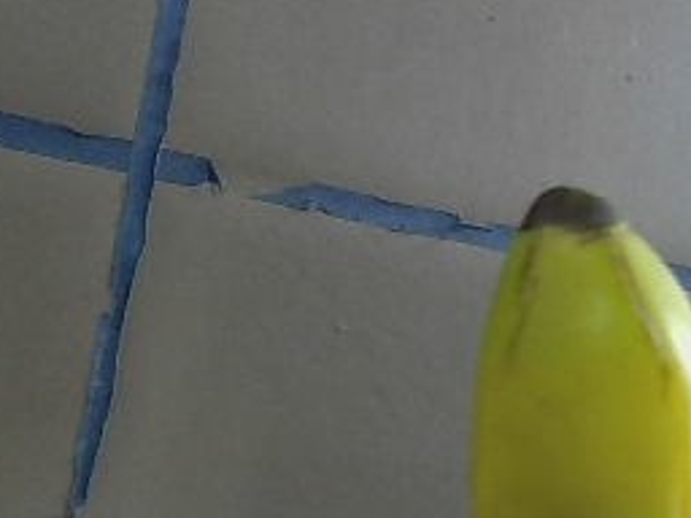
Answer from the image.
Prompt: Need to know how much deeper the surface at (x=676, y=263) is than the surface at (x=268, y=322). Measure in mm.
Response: about 103 mm

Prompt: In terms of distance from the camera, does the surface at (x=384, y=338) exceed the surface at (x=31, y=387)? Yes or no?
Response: yes

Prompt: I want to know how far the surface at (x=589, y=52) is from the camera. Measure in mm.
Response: about 490 mm

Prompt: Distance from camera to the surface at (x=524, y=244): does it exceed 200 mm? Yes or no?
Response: no

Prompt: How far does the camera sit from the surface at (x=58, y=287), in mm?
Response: about 377 mm

